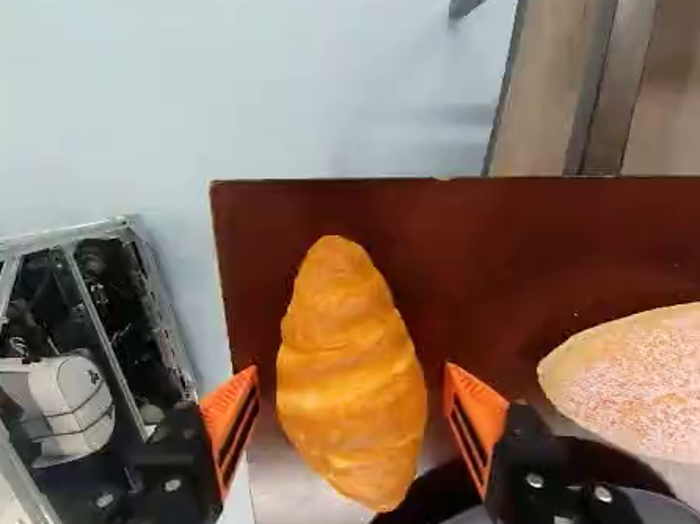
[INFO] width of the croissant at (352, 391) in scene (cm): 6.0
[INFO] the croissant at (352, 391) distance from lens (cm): 14.6
